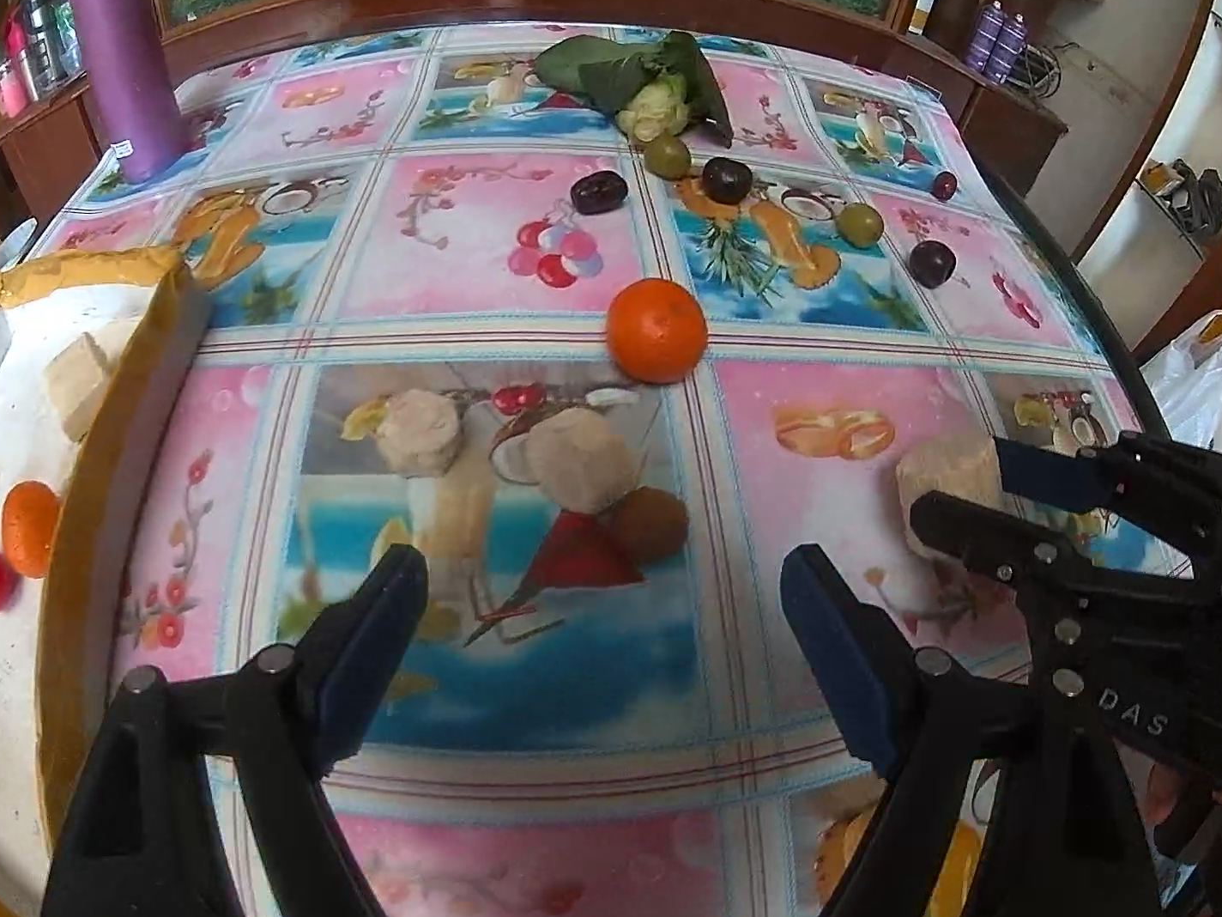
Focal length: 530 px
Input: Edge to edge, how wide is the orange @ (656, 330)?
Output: 3.4 cm.
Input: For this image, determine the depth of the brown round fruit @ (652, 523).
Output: 15.6 cm.
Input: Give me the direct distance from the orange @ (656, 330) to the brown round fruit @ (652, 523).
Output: 6.0 cm.
